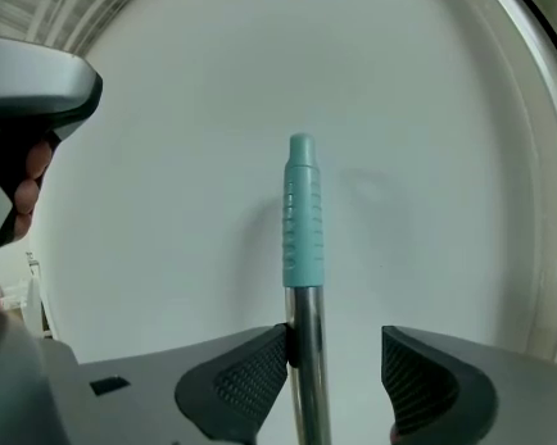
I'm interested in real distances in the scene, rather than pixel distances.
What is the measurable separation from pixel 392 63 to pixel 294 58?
0.10 m

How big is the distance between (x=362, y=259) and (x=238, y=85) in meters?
0.21

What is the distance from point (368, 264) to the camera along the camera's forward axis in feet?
0.42

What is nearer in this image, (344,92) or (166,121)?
(344,92)

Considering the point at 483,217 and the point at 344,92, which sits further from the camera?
the point at 344,92

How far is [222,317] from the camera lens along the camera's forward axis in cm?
17.3

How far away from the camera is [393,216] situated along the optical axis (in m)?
0.12

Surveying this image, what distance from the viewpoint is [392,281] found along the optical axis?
12.2 cm

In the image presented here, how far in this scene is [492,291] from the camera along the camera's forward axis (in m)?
0.09

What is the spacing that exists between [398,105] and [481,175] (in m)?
0.09

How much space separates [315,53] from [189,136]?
0.521 ft

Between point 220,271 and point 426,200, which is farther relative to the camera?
point 220,271

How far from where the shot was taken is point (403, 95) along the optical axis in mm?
122

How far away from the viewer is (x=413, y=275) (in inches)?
4.54

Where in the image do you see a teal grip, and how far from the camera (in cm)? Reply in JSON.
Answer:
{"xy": [302, 221], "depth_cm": 10.0}

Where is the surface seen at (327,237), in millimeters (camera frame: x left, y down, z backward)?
(-37, 12, -141)

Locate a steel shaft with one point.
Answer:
(311, 402)

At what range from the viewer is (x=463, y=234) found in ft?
0.33

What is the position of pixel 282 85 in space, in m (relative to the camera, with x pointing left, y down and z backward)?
(0.002, -0.131, -0.167)
